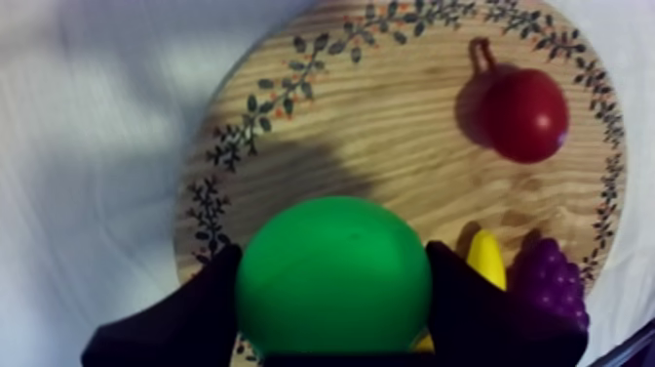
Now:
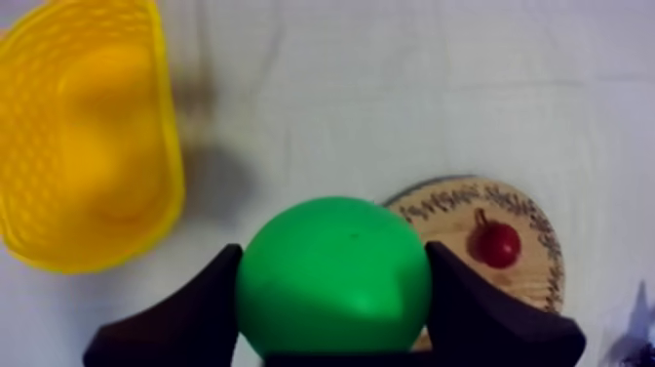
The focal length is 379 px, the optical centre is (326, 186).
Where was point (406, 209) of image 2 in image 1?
[311, 41]
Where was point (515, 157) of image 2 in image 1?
out of view
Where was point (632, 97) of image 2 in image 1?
out of view
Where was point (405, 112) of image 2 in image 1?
out of view
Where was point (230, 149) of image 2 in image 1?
out of view
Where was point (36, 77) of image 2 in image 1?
out of view
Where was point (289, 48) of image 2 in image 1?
out of view
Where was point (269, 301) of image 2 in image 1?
on the gripper
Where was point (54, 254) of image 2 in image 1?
out of view
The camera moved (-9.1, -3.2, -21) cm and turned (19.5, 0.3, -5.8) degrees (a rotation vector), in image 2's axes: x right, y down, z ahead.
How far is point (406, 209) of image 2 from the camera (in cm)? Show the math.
Match in image 1: (311, 41)
Lens distortion: too large to triangulate
Estimated depth ≈ 39.7 cm
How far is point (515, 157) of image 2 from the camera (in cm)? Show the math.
Match in image 1: out of view, so can't triangulate
Estimated depth ≈ 42.0 cm
